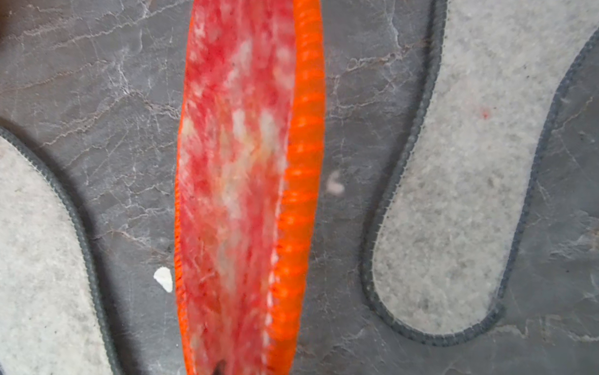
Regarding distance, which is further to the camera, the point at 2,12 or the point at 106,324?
the point at 2,12

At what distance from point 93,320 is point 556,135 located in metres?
0.226

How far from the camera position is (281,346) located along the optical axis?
64mm

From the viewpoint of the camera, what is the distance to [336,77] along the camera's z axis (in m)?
0.173

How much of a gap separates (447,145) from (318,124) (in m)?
0.115

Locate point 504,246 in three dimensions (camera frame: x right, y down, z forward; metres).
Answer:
(0.086, 0.024, 0.160)

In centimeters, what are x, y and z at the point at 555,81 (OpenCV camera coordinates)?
(11.2, -4.4, 17.3)

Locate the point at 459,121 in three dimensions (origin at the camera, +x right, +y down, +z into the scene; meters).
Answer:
(0.071, -0.028, 0.167)

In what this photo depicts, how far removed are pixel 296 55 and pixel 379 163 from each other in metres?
0.102

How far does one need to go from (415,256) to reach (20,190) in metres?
0.196

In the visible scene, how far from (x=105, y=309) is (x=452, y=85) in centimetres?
19.5

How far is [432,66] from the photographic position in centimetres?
17.4

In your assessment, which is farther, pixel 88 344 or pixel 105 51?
pixel 105 51

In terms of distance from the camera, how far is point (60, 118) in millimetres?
167

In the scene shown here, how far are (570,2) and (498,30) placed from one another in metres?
0.034

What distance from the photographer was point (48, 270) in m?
0.145

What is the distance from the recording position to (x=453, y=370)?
15.2cm

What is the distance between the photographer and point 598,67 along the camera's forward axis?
0.576 ft

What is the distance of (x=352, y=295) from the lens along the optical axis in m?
0.155

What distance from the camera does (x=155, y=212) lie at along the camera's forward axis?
15.7cm
